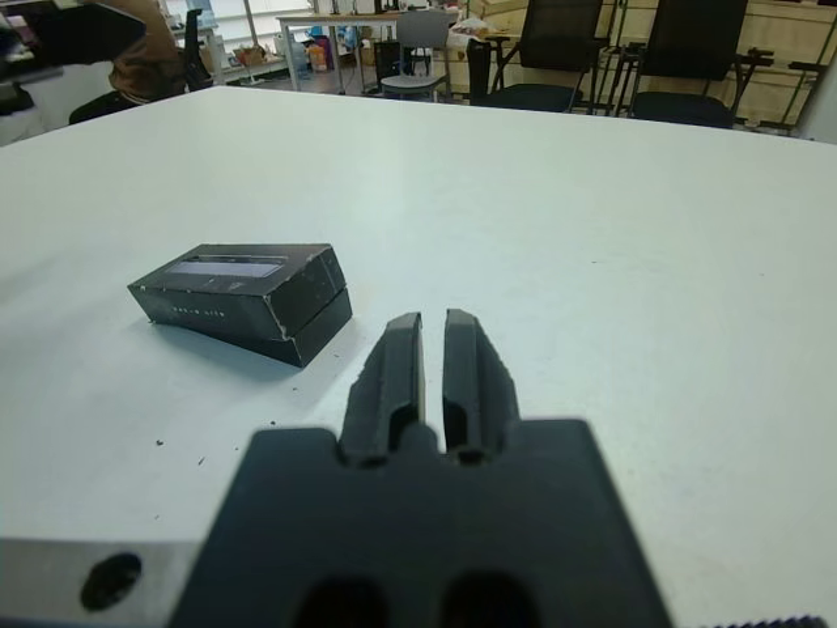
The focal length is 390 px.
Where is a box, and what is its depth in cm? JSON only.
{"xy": [242, 302], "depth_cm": 18.0}
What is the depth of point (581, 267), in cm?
25.2
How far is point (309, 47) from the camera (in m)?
3.358
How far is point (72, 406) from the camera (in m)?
0.179
